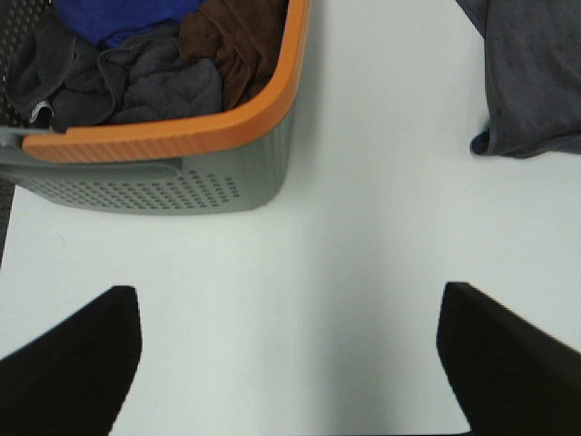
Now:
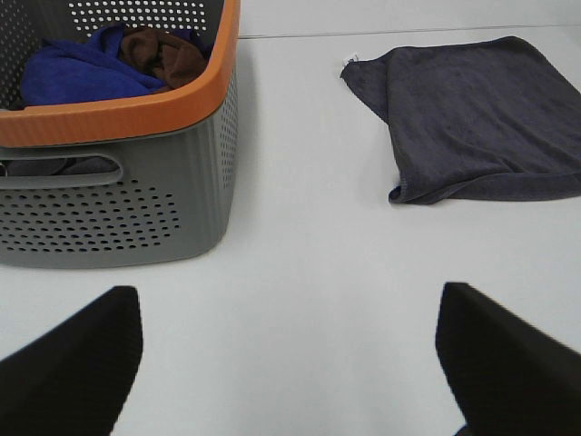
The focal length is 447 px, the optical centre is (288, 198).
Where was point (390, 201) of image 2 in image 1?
[473, 151]
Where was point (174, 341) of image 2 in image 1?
[235, 298]
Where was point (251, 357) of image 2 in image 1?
[308, 322]
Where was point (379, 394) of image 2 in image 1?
[428, 371]
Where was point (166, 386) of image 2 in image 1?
[229, 343]
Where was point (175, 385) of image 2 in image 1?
[237, 343]
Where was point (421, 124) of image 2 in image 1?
[526, 42]
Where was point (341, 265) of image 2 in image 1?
[405, 229]
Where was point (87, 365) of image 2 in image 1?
on the gripper
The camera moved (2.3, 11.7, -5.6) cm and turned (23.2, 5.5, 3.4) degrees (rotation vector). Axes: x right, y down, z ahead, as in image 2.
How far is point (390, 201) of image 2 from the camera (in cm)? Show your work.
Same point in image 1: (473, 151)
Lens distortion: small
Without the rotation = (473, 151) rotated by (-23.2, -5.5, -3.4) degrees = (432, 325)
Disparity in y = 325 - 201 = 124 px
Pixels from centre = 325 - 198 = 127 px
Depth = (focal length × move down - pixels from centre × move ahead) / disparity = (447 × 11.7 - 127 × (-5.6)) / 124 = (5229.9 - (-711.2)) / 124 = 5941.1 / 124 = 47.9 cm
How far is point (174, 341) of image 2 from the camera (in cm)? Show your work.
Same point in image 1: (235, 298)
Lens distortion: small
Without the rotation = (235, 298) rotated by (-23.2, -5.5, -3.4) degrees = (188, 530)
Disparity in y = 530 - 341 = 189 px
Pixels from centre = 530 - 198 = 332 px
Depth = (focal length × move down - pixels from centre × move ahead) / disparity = (447 × 11.7 - 332 × (-5.6)) / 189 = (5229.9 - (-1859.2)) / 189 = 7089.1 / 189 = 37.5 cm
